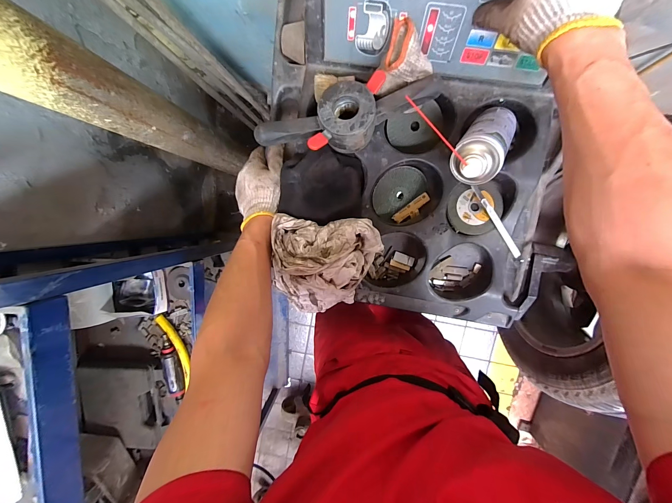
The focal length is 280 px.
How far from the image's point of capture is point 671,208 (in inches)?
8.80

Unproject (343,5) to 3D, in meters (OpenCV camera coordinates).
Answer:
(0.010, -0.348, 0.402)

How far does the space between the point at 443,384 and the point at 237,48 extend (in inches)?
47.56

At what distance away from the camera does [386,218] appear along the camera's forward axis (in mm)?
525

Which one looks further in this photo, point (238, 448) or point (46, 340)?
point (46, 340)

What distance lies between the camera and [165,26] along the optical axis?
73.5cm

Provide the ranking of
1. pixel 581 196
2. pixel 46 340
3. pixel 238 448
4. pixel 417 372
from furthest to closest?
pixel 417 372 → pixel 46 340 → pixel 581 196 → pixel 238 448

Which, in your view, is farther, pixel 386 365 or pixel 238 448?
pixel 386 365

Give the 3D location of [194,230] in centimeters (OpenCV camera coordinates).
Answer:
(-62.8, -9.1, 126.3)

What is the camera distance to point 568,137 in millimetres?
286

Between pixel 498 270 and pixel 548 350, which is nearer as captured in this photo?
pixel 498 270

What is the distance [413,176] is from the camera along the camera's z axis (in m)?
0.499

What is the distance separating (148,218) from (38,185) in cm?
35.1

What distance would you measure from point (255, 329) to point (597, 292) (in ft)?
1.174

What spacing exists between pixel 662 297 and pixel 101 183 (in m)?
1.098

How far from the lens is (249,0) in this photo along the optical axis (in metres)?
0.772

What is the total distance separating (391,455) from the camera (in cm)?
26.9

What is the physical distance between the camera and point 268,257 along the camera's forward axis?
0.438 m

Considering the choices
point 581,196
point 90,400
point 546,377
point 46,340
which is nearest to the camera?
point 581,196

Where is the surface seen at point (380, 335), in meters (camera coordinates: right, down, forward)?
(0.098, 0.186, 0.627)

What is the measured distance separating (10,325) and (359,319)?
60.0 cm

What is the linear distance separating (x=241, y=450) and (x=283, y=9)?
615 mm

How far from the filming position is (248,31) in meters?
0.908
